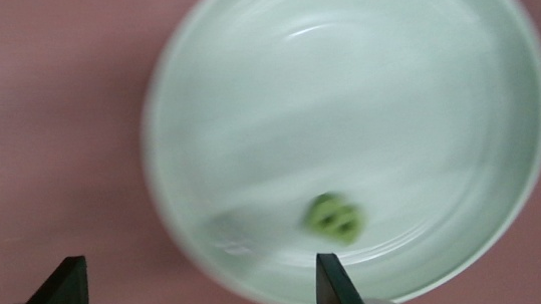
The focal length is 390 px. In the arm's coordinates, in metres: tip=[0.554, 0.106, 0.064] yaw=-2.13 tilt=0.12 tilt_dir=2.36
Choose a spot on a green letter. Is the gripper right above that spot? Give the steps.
Green letter: at (336, 216)
Spot straight below the gripper: (209, 204)
Offset right in the picture: about 0.073 m
Offset up in the picture: about -0.011 m
Picture right, in the arm's axes = (cos(yaw), sin(yaw)) = (cos(-2.13), sin(-2.13)) = (-0.531, -0.848)
Picture up, in the arm's axes = (-sin(yaw), cos(yaw)) = (0.848, -0.531)
Move = offset right * picture right + offset up * picture up = 0.073 * (-0.531, -0.848) + (-0.011) * (0.848, -0.531) = (-0.048, -0.056) m
Goal = tip + move = (0.554, 0.106) + (-0.048, -0.056) = (0.506, 0.050) m
Length of the move = sqrt((-0.048)^2 + (-0.056)^2) = 0.074 m
Lined up (within 0.02 m)? 0.074 >= 0.02, so no
